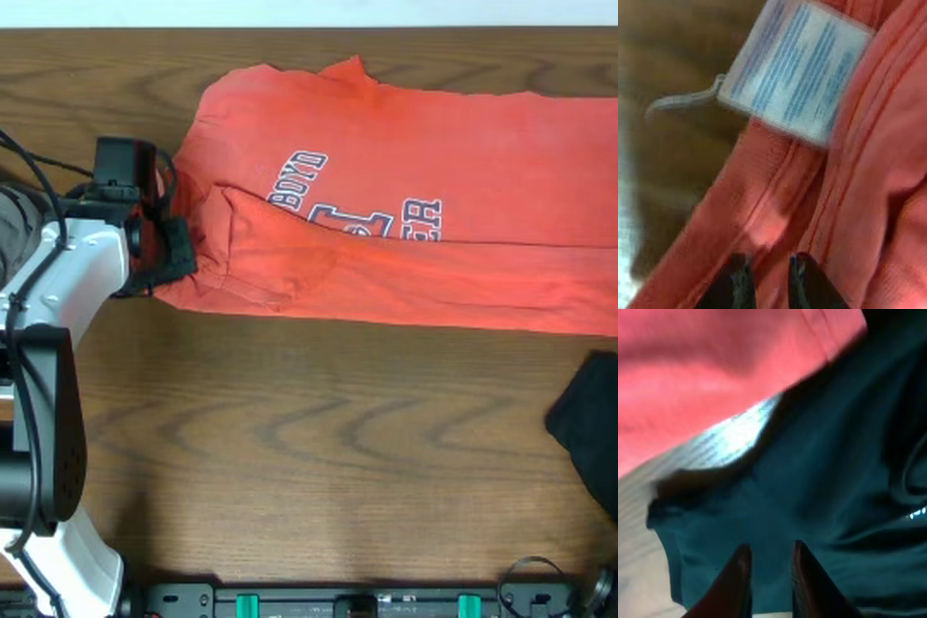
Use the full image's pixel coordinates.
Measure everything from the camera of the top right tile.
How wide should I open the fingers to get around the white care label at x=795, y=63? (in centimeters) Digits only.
2.9
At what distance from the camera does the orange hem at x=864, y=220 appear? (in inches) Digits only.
4.0
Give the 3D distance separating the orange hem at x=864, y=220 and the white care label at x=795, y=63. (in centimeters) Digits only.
4.6
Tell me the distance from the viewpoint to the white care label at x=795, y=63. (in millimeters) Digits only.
107
